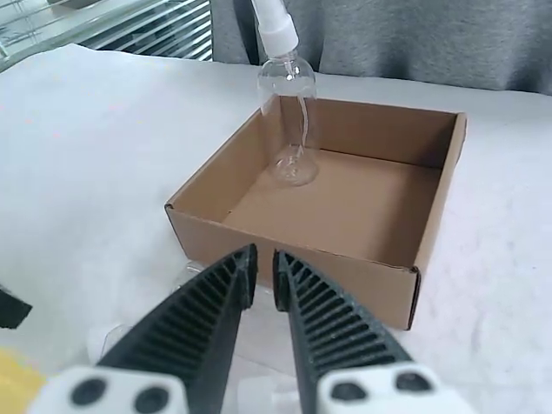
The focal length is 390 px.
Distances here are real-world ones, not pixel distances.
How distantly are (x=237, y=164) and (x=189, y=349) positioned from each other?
0.810ft

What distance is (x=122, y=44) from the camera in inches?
34.82

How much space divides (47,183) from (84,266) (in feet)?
0.459

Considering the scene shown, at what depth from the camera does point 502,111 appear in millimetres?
402

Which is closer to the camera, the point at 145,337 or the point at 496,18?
the point at 145,337

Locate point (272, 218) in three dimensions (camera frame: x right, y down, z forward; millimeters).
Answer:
(-3, 10, 323)

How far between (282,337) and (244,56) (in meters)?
0.437

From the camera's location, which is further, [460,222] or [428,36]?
[428,36]

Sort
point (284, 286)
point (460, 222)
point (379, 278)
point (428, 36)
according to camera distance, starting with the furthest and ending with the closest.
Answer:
1. point (428, 36)
2. point (460, 222)
3. point (379, 278)
4. point (284, 286)

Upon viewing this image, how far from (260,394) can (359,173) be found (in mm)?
207

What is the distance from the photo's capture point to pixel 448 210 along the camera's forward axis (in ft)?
1.007

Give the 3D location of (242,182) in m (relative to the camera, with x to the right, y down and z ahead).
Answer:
(-0.029, -0.022, 0.342)

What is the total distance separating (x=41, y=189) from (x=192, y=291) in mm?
346

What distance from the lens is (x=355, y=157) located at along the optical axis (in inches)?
14.54

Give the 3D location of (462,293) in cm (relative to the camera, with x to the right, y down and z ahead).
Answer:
(11.9, 5.5, 24.8)

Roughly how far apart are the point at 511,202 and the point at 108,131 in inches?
16.40

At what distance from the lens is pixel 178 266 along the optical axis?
0.964 ft

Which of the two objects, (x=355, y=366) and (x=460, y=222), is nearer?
(x=355, y=366)

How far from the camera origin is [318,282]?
4.63 inches

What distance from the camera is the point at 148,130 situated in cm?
45.4

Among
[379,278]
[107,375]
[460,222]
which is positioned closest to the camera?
[107,375]

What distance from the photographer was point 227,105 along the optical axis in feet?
1.587

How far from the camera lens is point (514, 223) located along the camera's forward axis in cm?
28.7
